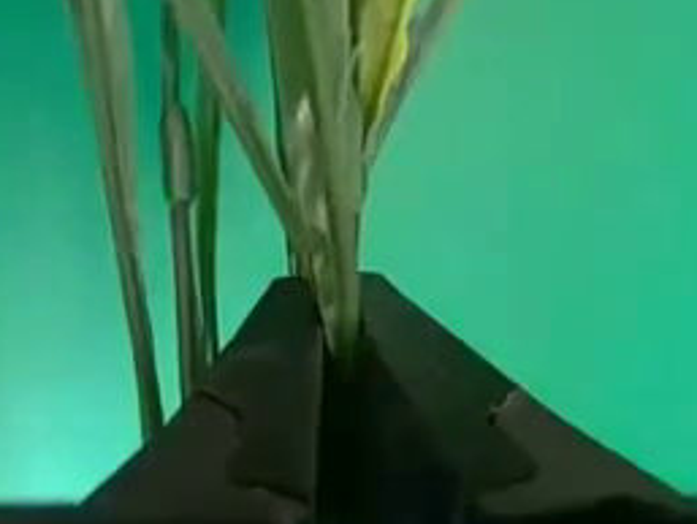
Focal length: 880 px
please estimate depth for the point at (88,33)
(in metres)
Looks like 0.130 metres.
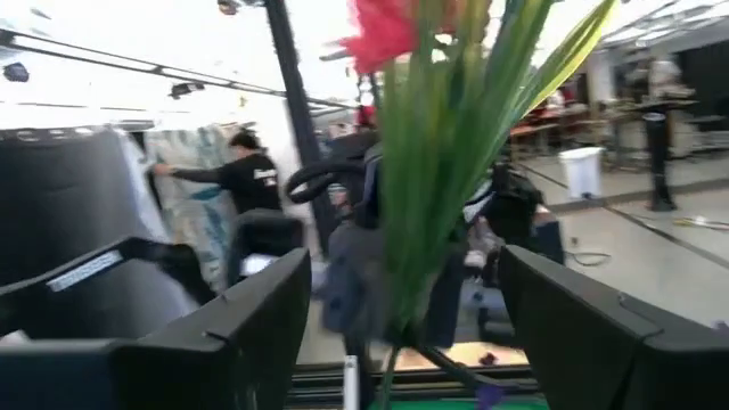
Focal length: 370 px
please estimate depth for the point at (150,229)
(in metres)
Looks like 2.507 metres.
